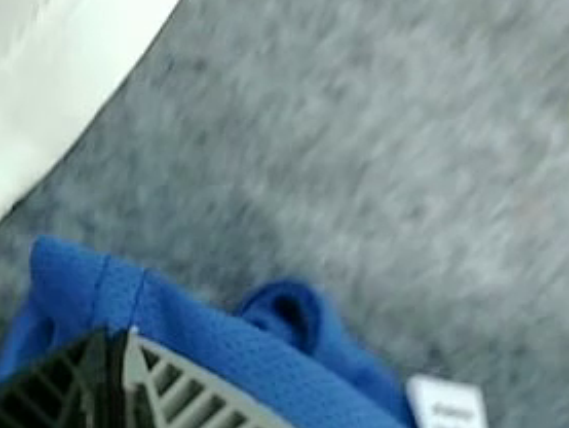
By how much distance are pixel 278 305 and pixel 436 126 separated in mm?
36

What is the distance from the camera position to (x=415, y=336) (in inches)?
6.13

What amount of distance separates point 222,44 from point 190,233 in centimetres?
2.9

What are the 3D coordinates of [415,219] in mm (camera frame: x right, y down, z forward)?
(20, 1, 151)

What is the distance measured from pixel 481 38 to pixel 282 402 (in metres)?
0.062

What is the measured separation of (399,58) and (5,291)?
0.068 m

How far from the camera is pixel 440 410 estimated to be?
158mm

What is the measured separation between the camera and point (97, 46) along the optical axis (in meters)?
0.129

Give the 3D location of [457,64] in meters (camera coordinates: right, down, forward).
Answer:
(0.026, -0.022, 0.146)

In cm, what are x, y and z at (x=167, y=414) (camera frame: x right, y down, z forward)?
(-1.4, 2.3, 10.9)

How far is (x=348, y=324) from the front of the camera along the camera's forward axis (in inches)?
5.97

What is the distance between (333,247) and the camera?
14.8 centimetres

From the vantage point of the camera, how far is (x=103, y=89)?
0.430 feet

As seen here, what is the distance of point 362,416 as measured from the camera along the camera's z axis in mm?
138

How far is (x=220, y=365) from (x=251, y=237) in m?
0.021

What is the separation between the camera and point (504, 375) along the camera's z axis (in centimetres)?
16.2

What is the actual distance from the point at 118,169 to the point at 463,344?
64 mm

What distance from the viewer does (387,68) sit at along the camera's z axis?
5.63 inches
